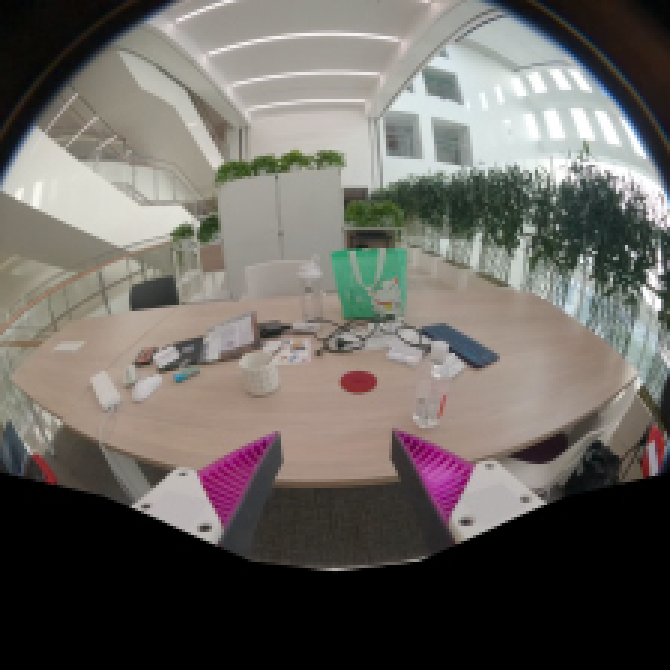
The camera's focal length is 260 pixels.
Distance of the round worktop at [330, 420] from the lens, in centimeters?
About 51.6 cm.

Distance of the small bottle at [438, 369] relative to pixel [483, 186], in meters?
About 3.180 m.

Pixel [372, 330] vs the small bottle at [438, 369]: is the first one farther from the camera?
Yes.

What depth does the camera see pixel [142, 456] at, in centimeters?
About 38.3 cm.

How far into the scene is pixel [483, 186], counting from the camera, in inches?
About 96.2 in.

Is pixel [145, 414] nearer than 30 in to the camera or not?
Yes.

